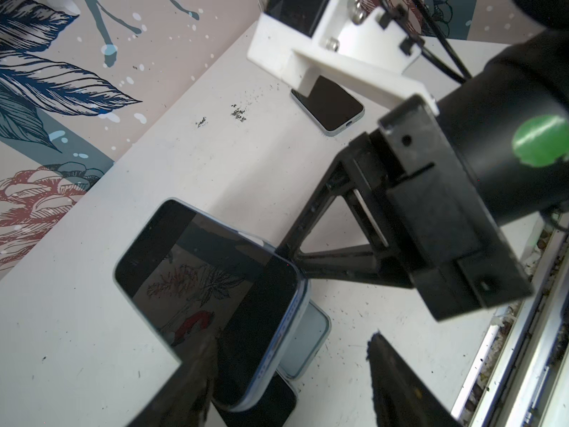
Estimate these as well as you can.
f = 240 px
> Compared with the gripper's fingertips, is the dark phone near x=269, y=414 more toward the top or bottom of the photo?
bottom
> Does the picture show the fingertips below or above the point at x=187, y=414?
above
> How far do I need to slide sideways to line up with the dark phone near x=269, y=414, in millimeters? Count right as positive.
-20
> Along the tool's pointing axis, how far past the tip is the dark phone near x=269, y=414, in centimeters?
6.9
